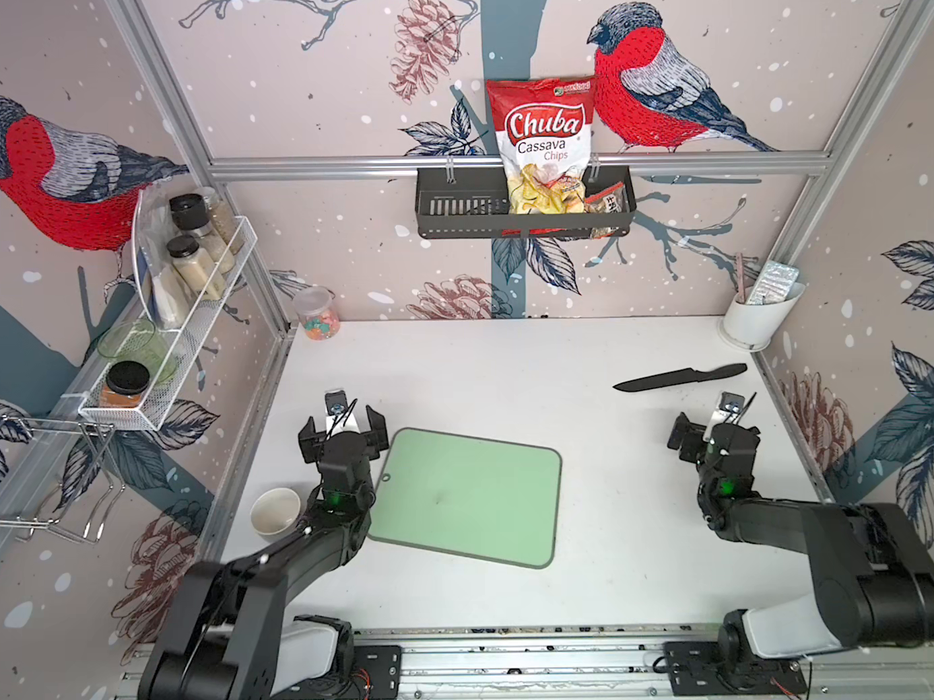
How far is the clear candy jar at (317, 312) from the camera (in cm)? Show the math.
True size ≈ 13.5 cm
Opposite edges: (312, 284), (322, 340)
Size in pixels = √((322 - 312)² + (340 - 284)²) = 57 px
Focal length ≈ 490 px
Depth = focal length · true size / size in pixels = 490 · 13.5 / 57 = 116.1 cm
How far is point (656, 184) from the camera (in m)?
1.025
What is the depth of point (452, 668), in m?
0.760
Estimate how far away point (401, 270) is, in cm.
117.4
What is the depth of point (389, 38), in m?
0.811
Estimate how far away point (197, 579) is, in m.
0.451
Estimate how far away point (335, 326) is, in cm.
121.5
